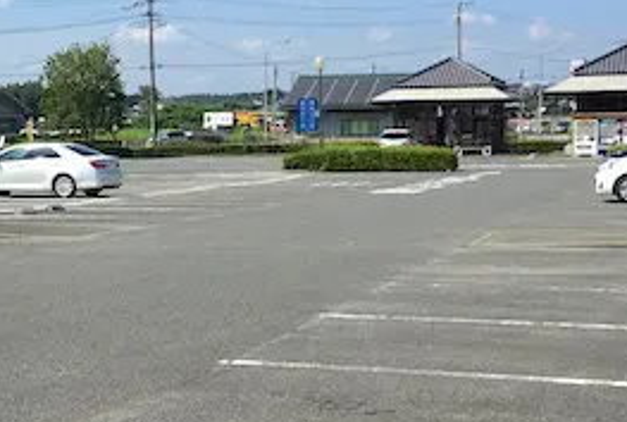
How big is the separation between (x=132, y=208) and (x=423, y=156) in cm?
2232

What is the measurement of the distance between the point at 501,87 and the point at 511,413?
65.1 meters

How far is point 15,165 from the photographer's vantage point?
3030 cm

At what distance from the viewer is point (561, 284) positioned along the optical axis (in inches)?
509

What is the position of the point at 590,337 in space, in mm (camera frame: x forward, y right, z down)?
(9687, 2153, 997)

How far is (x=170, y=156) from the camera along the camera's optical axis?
7232 centimetres

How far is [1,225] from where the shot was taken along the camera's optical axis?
21022 millimetres

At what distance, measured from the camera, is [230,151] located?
77347 millimetres

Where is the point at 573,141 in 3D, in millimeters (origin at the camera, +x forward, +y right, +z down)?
(65008, 13478, -3573)

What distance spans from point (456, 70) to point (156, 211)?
48316 millimetres

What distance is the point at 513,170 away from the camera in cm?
4657

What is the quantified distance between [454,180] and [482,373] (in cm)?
3163

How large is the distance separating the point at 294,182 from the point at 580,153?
27.4 metres

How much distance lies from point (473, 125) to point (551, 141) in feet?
43.3

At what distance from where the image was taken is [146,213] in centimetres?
2436

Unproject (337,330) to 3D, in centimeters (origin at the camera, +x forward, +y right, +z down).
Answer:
(985, 19, 97)

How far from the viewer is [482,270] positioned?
14.2 meters

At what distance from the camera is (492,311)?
36.2ft
